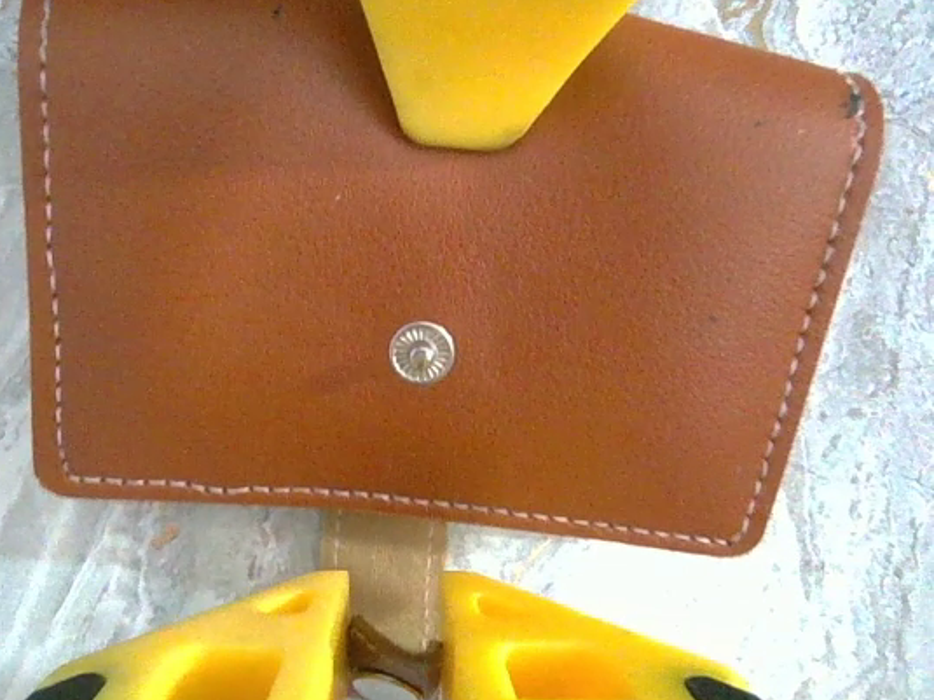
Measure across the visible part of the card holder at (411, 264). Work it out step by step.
True span: about 10.5 cm
Opposite edges: (29, 253), (812, 376)
Apparent span = sqrt((812 - 29)^2 + (376 - 253)^2) = 793 px
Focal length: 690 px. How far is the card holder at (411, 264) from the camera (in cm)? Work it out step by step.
Distance from the camera = focal length * true span / apparent span = 690 * 10.5 / 793 = 9.1 cm
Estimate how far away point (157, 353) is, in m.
0.091
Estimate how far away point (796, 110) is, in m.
0.085
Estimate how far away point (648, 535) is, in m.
0.097
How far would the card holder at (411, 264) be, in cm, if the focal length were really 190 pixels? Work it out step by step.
Distance from the camera = focal length * true span / apparent span = 190 * 10.5 / 793 = 2.5 cm
